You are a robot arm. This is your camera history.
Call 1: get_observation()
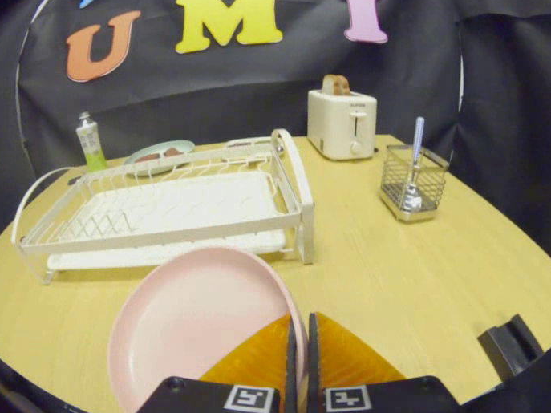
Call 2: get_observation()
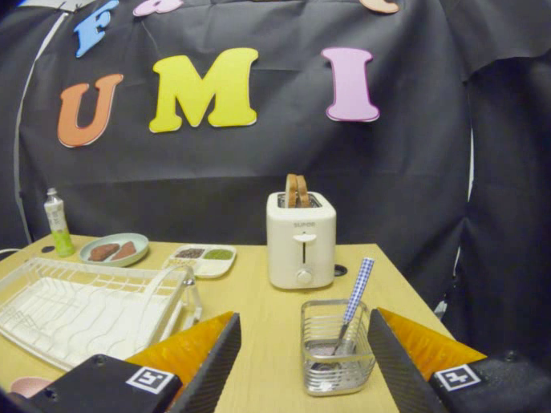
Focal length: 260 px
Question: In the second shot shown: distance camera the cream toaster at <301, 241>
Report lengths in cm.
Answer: 43.0 cm

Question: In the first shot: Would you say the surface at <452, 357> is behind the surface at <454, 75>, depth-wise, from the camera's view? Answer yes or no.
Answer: no

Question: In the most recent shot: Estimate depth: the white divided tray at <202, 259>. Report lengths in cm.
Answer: 59.2 cm

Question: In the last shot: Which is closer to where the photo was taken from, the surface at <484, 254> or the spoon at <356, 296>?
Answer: the spoon at <356, 296>

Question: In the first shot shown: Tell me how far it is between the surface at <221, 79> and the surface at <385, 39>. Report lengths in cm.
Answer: 58.6 cm

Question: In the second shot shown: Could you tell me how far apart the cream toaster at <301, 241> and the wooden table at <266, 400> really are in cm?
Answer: 29.3 cm

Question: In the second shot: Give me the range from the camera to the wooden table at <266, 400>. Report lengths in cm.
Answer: 21.3 cm

